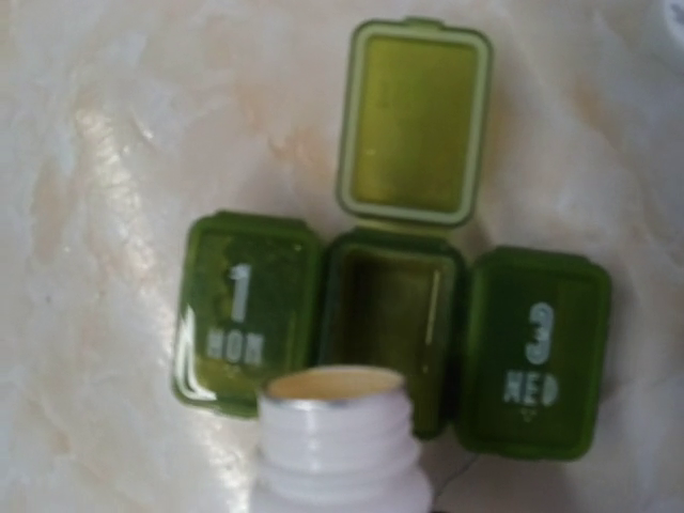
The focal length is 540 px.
Q: What's the depth to the spot at [77, 331]?
A: 0.079 m
B: 0.241 m
C: 0.138 m
D: 0.045 m
A: C
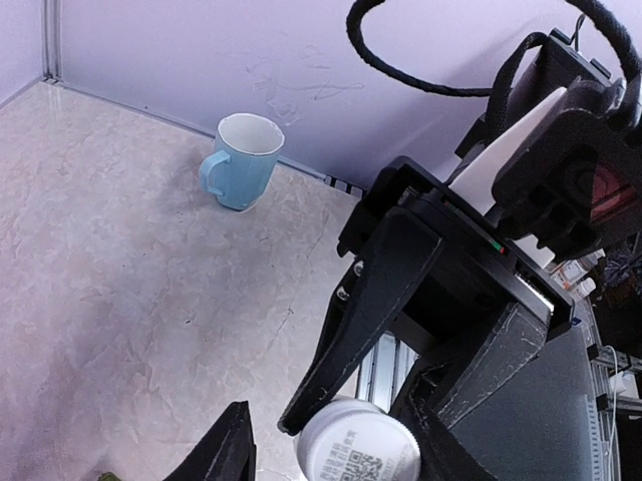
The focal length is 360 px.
Q: What's the depth to the spot at [316, 171]?
A: 1.107 m
B: 0.655 m
A: B
